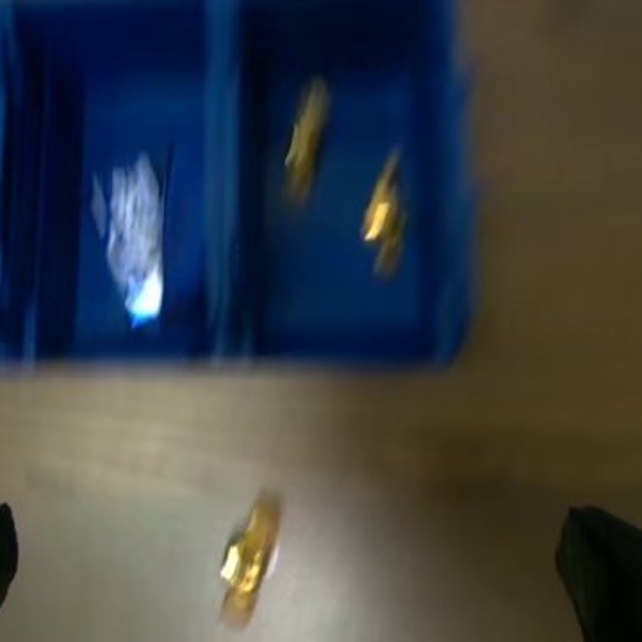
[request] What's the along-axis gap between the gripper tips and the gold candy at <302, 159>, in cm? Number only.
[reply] 24.5
